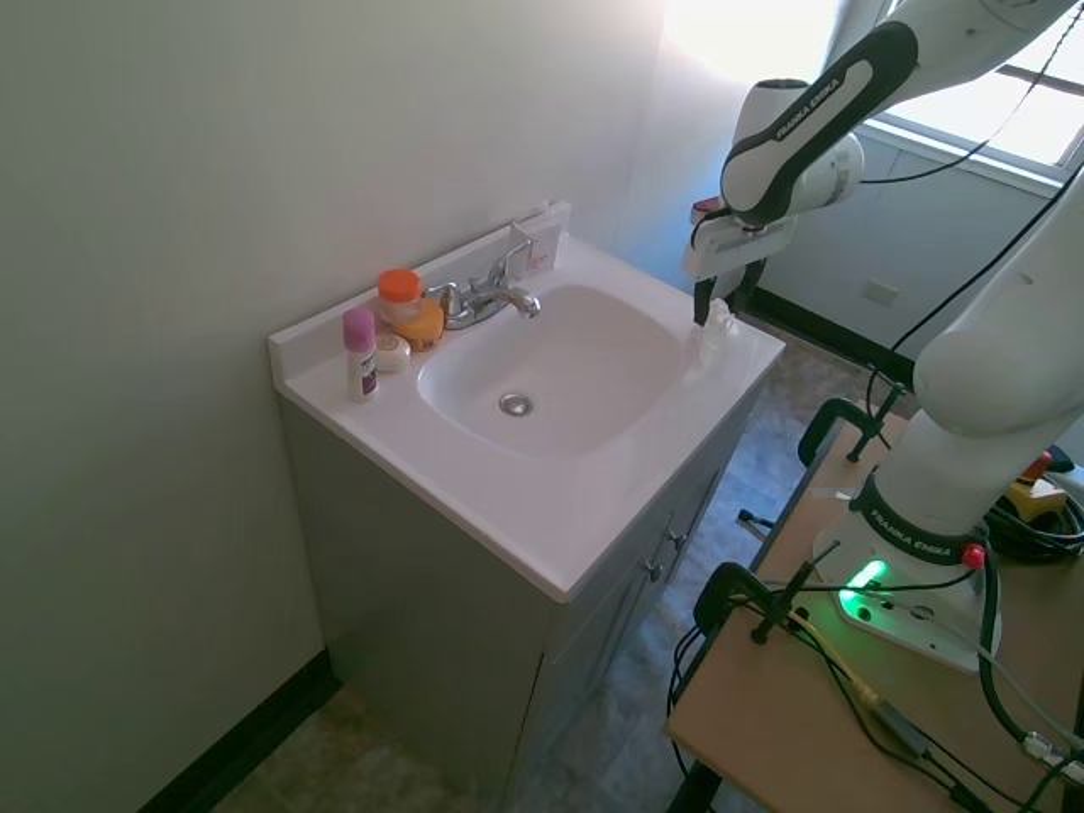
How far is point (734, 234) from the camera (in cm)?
92.4
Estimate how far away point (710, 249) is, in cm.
91.4
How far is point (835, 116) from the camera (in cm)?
66.2
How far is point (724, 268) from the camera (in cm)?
95.7
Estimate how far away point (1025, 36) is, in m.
0.578
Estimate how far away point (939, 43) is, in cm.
59.5
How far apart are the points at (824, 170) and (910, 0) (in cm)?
18.4
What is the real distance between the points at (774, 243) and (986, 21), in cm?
43.2
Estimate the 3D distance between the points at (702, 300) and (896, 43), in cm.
43.8
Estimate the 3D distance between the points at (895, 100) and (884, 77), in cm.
3.2
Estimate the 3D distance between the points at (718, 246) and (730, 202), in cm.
14.1
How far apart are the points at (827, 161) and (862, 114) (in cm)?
11.4
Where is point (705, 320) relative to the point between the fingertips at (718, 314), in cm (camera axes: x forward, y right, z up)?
-3.3, -3.0, -1.5
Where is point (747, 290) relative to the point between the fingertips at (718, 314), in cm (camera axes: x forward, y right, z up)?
-1.4, 4.2, 3.5
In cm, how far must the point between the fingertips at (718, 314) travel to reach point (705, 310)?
6.0
